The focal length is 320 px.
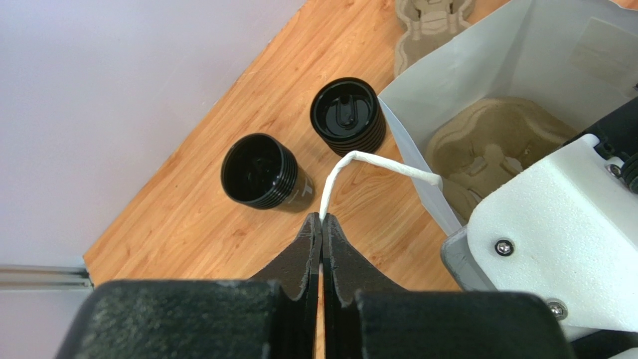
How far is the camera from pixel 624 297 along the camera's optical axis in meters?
0.079

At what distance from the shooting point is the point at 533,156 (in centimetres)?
25.8

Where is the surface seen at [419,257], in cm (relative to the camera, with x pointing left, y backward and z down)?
(-12.3, -41.3, 9.6)

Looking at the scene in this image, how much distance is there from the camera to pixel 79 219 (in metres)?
0.591

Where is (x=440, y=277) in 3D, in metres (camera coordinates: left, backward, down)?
(-0.145, -0.397, 0.117)

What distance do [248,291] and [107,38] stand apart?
21.56 inches

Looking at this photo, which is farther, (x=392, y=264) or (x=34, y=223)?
(x=34, y=223)

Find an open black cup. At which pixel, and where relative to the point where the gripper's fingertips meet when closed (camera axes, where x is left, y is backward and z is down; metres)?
(258,172), offset (0.086, -0.284, -0.033)

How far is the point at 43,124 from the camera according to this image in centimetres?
45.8

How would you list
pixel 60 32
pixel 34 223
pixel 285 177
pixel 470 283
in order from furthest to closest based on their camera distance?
pixel 34 223, pixel 60 32, pixel 285 177, pixel 470 283

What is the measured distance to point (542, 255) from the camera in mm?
88

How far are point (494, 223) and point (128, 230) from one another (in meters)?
0.681

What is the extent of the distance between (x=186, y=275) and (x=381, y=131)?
1.294ft

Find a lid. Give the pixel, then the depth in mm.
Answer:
(347, 116), 431 mm

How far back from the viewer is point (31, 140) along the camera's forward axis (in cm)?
46.1

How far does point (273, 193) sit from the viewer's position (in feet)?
1.239

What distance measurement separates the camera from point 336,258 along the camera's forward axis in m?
0.092

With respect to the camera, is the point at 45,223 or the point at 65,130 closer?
the point at 65,130

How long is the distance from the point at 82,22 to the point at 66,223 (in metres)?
0.358
